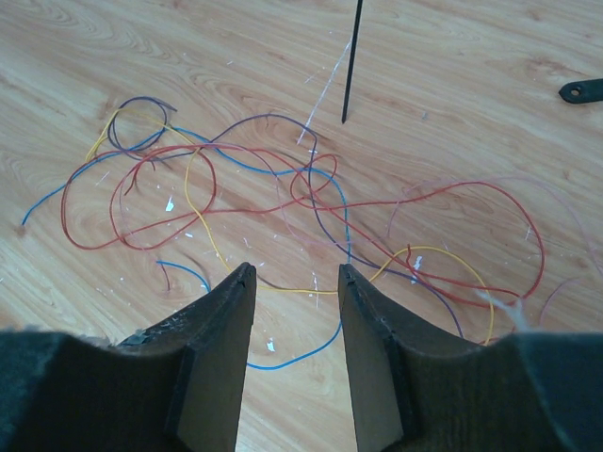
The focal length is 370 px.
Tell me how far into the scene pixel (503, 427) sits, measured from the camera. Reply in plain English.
Close to 42 mm.
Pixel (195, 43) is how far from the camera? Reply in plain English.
461 mm, roughly.
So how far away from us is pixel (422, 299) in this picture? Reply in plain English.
Somewhere near 315 mm.
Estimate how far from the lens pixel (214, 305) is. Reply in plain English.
Estimated at 98 mm.
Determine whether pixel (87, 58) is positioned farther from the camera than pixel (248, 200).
yes
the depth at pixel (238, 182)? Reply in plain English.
Looks like 382 mm.
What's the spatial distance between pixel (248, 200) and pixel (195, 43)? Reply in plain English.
236 mm
